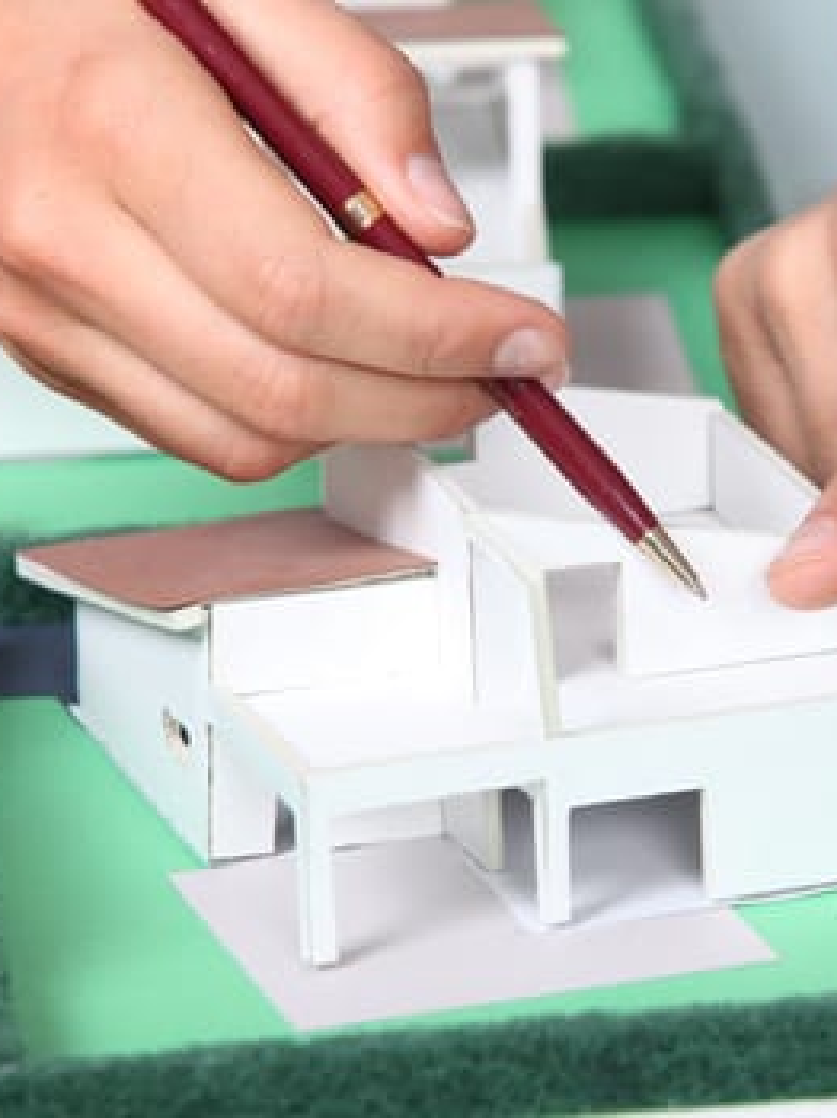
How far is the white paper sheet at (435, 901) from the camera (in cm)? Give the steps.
Opposite edges: (173, 878), (773, 957)
Physical size ~ 8.6 cm
Apparent size = sqrt((773 - 173)**2 + (957 - 878)**2) = 605 px
Focal length ~ 5300 px
Depth = focal length * physical size / apparent size = 5300 * 8.6 / 605 = 75.3 cm
